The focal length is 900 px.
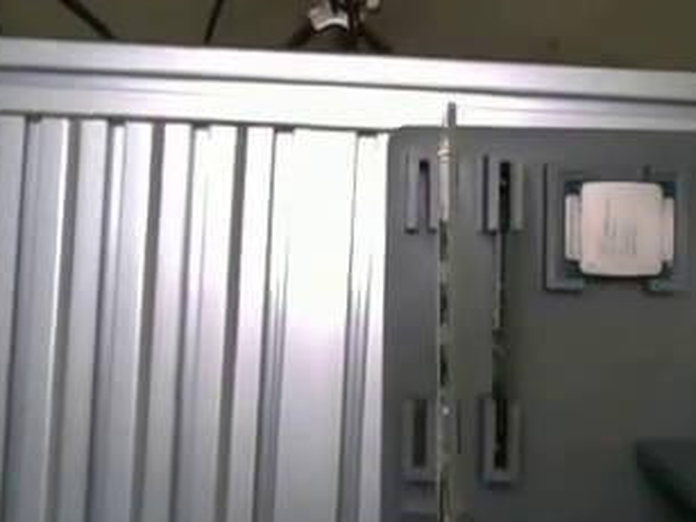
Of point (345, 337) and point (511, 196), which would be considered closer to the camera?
point (511, 196)

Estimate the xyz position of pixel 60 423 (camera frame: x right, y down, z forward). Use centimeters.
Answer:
(-13.6, 7.6, 42.9)

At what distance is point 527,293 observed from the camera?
1.339 feet

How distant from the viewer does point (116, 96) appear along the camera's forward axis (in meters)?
0.427

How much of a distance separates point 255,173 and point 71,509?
0.180m

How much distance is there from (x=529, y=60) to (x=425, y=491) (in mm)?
998

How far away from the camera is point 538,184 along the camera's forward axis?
406 millimetres

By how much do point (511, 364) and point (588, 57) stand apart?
0.987m

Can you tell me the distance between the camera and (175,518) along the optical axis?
1.394ft

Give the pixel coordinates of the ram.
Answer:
(447, 330)

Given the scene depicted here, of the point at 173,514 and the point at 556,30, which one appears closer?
the point at 173,514

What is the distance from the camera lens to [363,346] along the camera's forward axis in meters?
0.425

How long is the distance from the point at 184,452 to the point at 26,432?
0.247 ft

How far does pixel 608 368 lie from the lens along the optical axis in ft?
1.333

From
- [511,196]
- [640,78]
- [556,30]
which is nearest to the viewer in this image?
[511,196]

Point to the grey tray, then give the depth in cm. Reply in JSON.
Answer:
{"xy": [610, 425], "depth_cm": 40.6}

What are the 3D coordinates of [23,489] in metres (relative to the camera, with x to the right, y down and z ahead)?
(-0.152, 0.107, 0.427)

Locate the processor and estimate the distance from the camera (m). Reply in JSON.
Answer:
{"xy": [620, 228], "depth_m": 0.394}

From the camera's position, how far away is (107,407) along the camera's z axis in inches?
16.90

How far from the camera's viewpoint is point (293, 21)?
1.282 m
